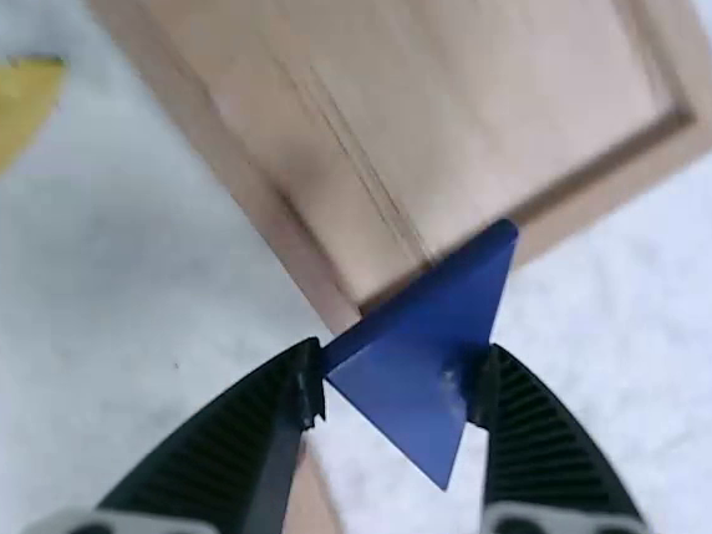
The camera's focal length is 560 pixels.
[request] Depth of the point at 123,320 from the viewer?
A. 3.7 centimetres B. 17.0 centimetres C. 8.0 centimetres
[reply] B
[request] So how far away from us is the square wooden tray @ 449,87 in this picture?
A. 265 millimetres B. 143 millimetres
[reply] B
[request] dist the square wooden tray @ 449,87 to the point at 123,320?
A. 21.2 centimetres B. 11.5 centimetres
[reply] B
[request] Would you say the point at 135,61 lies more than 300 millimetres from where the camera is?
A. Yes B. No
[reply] B
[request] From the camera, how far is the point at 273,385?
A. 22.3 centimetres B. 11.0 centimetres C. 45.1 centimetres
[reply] B
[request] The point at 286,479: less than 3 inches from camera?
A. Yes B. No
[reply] B
